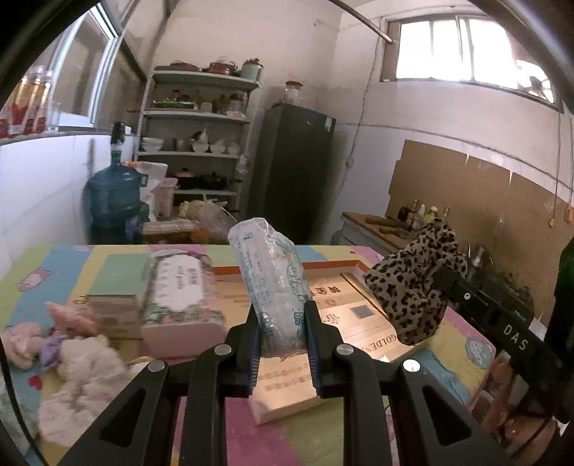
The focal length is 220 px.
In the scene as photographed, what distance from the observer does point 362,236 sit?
1.178m

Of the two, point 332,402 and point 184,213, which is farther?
point 184,213

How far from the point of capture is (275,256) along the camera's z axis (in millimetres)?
117

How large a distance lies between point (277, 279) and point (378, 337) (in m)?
0.252

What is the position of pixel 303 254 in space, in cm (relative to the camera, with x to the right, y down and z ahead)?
(4.3, 1.0, 50.7)

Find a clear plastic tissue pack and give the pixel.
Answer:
(271,276)

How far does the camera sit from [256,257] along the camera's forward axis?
0.115 meters

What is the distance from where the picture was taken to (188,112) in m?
1.440

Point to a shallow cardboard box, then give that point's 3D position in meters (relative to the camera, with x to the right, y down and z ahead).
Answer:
(359, 337), at (0.104, 0.123, 0.281)

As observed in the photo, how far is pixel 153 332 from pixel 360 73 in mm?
2569

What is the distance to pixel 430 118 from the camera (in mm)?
1147

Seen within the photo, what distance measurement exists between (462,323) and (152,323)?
1.760 feet

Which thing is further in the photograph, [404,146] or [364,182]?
[364,182]

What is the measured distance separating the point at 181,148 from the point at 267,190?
0.877m

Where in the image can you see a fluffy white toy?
[83,380]

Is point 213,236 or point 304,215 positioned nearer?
point 213,236

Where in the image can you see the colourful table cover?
(463, 358)

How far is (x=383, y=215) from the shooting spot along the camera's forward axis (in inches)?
65.30

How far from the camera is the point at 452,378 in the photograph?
20.7cm

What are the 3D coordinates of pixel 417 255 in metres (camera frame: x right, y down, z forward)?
(0.109, 0.004, 0.158)

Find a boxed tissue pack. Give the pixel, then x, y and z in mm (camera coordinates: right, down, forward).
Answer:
(179, 301), at (-106, 52, 200)

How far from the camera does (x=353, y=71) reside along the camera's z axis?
5.566 feet

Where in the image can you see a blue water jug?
[113, 201]
